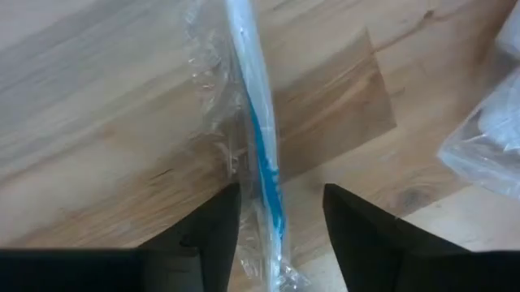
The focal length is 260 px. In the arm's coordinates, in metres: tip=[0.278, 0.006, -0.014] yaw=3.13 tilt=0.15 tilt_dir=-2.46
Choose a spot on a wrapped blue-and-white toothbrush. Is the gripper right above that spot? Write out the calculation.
Wrapped blue-and-white toothbrush: at (259, 146)
Spot straight below the gripper: (284, 191)
Error right in the picture ≈ -0.010 m
Error up in the picture ≈ 0.021 m
Picture right, in the arm's axes = (cos(yaw), sin(yaw)) = (cos(3.13), sin(3.13)) = (-1.000, 0.012)
Picture up, in the arm's axes = (-sin(yaw), cos(yaw)) = (-0.012, -1.000)
Move = error right × picture right + error up × picture up = -0.010 × (-1.000, 0.012) + 0.021 × (-0.012, -1.000) = (0.010, -0.021) m
New position = tip + move = (0.278, 0.006) + (0.010, -0.021) = (0.288, -0.015) m
Distance to move = √(0.010² + (-0.021)²) = 0.023 m
Lined up (within 0.02 m)? 0.023 ≥ 0.02, so no
